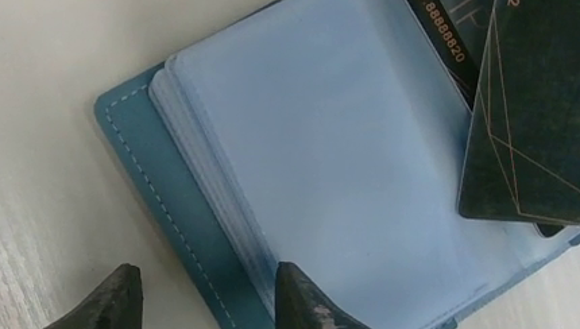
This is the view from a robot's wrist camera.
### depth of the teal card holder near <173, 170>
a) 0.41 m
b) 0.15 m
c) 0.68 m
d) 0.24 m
b

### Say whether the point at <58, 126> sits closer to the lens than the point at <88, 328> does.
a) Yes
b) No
b

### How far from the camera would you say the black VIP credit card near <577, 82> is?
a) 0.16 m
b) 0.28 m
a

